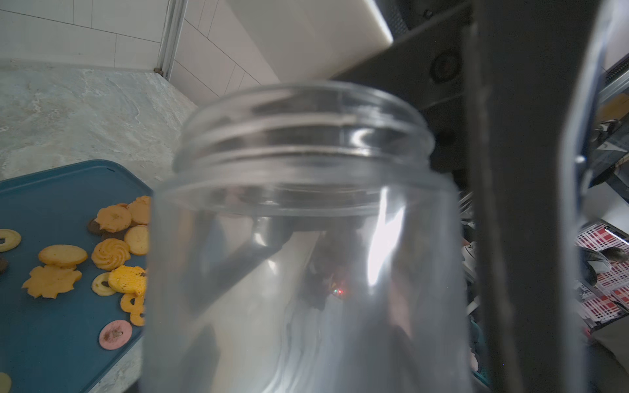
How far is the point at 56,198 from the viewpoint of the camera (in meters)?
0.317

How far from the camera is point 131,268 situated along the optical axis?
0.979 ft

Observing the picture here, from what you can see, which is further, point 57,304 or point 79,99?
point 79,99

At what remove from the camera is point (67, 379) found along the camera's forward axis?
22.2 centimetres

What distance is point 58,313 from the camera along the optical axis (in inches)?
9.70

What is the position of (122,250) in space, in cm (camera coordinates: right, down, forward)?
(-25.7, 5.9, 30.8)

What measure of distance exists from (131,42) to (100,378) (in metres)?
0.757

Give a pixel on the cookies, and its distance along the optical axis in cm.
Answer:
(108, 252), 29.6 cm

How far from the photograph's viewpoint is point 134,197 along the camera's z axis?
0.385 metres

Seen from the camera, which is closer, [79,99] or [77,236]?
[77,236]

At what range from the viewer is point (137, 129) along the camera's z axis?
1.632 feet

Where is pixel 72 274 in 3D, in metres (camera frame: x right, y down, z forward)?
(-0.284, 0.078, 0.267)

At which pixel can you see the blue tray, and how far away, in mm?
(51, 333), 234 mm

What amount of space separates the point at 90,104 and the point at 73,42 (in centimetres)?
17.5

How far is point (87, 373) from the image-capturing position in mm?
232

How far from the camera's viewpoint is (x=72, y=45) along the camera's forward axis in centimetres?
50.9

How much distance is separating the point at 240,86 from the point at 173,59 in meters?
0.245

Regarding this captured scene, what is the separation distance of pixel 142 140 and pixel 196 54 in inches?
15.23

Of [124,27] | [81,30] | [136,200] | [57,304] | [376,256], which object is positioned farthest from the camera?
[124,27]

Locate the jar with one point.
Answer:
(307, 272)
